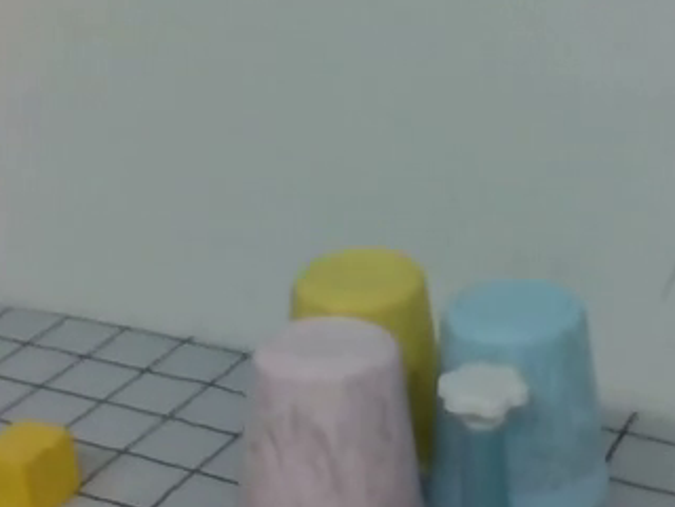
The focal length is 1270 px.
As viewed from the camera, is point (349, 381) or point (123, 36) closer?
point (349, 381)

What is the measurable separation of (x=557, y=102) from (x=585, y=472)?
17.3cm

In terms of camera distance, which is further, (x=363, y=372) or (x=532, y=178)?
(x=532, y=178)

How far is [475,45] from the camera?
21.56 inches

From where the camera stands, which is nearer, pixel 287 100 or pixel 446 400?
pixel 446 400

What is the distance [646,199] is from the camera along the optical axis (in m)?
0.542

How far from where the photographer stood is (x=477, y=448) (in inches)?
15.98

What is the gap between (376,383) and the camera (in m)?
0.401

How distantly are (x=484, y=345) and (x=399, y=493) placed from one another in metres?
0.056

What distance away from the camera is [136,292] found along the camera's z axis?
0.689 m

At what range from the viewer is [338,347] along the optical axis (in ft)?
1.352

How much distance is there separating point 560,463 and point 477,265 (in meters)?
0.171

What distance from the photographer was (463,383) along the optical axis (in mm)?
400

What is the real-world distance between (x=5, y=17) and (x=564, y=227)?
11.97 inches

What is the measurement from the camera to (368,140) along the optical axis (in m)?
0.590

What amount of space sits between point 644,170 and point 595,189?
2.3cm

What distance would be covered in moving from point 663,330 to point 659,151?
8.3 centimetres

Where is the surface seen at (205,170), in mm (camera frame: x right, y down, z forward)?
(-66, -42, 637)

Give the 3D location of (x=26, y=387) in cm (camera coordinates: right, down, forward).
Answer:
(-15.3, 6.6, 63.3)

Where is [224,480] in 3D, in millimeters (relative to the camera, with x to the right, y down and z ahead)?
(-49, 98, 553)

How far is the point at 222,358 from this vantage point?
25.30 inches
